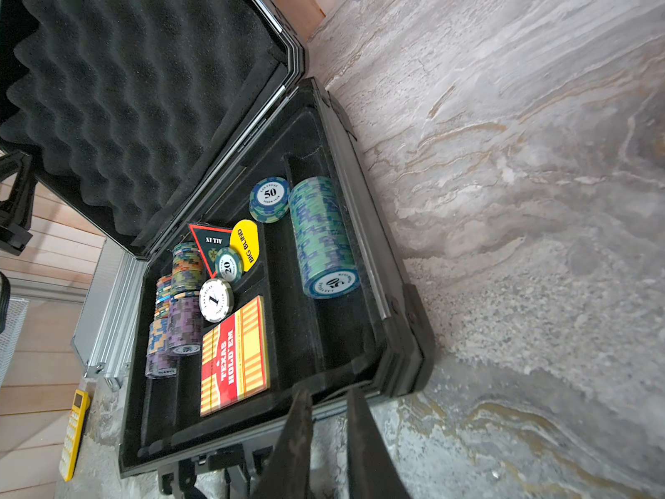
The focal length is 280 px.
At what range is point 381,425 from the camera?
16.5 cm

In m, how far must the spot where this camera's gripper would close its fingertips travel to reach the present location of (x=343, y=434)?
0.10

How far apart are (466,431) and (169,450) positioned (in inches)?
9.36

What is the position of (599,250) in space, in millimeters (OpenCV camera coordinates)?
(114, 0, 120)

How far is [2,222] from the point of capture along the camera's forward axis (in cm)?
29.2

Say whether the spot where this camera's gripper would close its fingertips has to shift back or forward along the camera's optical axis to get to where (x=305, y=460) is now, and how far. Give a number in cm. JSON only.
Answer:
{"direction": "back", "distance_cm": 2.9}

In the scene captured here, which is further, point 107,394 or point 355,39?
point 107,394

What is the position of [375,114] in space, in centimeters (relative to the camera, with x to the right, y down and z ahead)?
(3.5, -10.4, 22.9)

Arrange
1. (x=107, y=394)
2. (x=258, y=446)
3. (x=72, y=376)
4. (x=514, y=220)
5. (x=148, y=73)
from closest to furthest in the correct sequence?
(x=514, y=220) < (x=258, y=446) < (x=148, y=73) < (x=107, y=394) < (x=72, y=376)

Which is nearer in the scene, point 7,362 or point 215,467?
point 215,467

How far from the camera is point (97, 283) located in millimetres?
495

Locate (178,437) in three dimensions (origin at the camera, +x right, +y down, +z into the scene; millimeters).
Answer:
(-126, 143, 229)

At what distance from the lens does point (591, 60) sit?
0.14 metres

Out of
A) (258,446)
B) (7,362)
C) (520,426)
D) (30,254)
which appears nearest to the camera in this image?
(520,426)

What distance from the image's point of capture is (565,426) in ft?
0.37

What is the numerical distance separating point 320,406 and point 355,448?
7.8cm

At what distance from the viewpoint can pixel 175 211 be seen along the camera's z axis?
0.32 metres

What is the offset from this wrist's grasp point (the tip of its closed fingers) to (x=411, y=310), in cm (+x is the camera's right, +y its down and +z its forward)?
(3.9, -2.1, 4.3)

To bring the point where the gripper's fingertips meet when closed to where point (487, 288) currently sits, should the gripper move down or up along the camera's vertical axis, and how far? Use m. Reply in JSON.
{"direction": "up", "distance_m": 0.031}

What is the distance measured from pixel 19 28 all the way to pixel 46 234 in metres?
0.51

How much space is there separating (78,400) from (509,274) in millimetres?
806

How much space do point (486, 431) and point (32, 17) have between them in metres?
0.45

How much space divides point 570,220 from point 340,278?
116 mm

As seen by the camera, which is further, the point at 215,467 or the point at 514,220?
the point at 215,467

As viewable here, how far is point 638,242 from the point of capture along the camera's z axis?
0.11 metres

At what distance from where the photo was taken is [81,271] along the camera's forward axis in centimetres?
71.4

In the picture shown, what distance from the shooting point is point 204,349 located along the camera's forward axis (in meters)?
0.26
